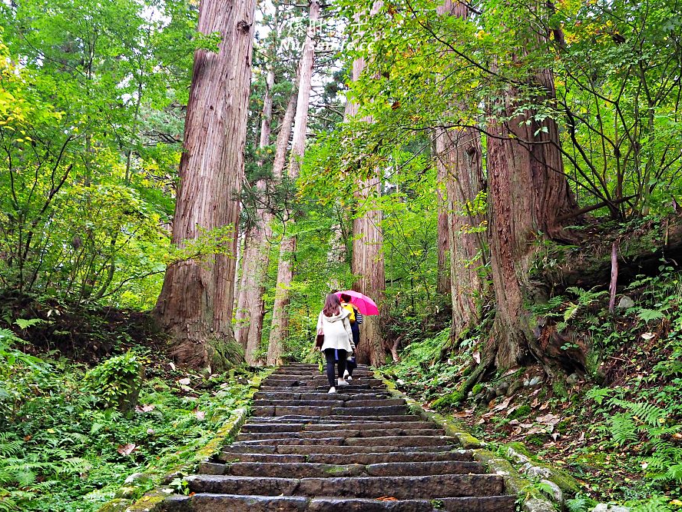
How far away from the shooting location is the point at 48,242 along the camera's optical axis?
290 inches

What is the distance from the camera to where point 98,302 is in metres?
8.70

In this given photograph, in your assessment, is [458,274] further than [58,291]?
Yes

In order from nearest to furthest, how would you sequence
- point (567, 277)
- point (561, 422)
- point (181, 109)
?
point (561, 422) < point (567, 277) < point (181, 109)

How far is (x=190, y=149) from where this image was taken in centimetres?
1022

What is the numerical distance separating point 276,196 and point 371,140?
858 cm

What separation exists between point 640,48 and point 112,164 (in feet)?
27.1

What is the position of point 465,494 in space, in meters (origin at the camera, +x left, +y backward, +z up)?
(-1.02, -4.14, -1.95)

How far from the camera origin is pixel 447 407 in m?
7.48

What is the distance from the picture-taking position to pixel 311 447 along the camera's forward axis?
5.34 metres

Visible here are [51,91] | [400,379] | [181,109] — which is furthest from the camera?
[181,109]

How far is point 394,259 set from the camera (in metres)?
17.0

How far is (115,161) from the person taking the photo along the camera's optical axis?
29.8ft

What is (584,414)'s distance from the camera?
5283 millimetres

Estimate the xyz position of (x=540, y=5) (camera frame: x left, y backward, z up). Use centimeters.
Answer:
(-242, -619, 304)

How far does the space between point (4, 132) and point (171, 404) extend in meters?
4.46

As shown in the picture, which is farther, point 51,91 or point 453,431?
point 51,91

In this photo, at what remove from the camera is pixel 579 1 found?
20.9ft

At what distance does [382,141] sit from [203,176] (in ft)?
15.9

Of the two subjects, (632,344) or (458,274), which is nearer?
(632,344)

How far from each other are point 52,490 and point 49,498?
21 centimetres

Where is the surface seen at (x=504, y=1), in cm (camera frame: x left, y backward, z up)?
(-195, -607, 304)

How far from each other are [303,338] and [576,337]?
18.1 metres
